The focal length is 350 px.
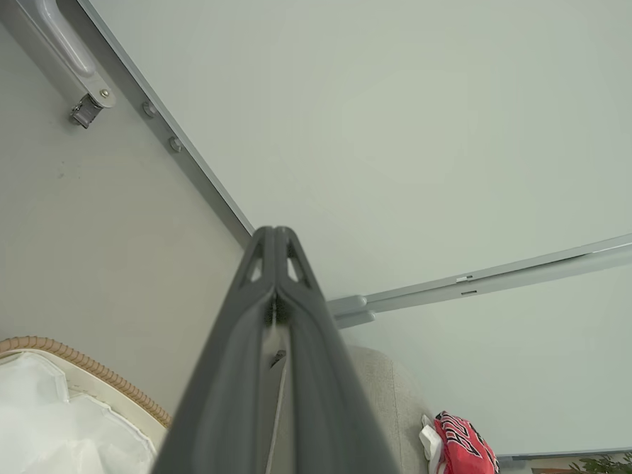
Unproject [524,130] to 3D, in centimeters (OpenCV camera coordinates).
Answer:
(35.6, -18.5, 63.3)

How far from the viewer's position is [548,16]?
514 millimetres

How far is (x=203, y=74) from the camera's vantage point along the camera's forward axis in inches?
23.67

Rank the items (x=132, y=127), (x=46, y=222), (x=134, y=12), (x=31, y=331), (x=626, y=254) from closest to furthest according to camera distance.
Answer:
(x=31, y=331) → (x=46, y=222) → (x=134, y=12) → (x=132, y=127) → (x=626, y=254)

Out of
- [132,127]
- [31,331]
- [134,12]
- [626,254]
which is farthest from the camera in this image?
[626,254]

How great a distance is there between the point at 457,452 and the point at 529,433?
102.2cm

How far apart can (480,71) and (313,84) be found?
0.265 metres

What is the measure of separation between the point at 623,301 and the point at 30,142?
1.257 m

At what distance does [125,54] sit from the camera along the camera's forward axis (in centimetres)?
58.3

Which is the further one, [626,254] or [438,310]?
[438,310]

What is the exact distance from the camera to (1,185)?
1.342 feet

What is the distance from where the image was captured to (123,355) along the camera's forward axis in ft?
1.701

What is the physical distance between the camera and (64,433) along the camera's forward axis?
368 mm

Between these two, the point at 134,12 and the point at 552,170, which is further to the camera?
the point at 552,170

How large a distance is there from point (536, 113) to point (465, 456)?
558mm

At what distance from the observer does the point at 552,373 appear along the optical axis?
43.31 inches

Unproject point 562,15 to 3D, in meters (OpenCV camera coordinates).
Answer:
(0.351, -0.317, 0.512)

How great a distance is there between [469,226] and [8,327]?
2.690 feet

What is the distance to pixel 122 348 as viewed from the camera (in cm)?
52.1

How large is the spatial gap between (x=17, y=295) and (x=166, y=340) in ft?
0.854

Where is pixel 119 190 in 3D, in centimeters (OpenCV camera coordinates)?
(-35.8, -8.6, 58.8)

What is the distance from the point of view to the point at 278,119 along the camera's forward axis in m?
0.651

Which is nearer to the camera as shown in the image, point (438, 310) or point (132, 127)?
point (132, 127)
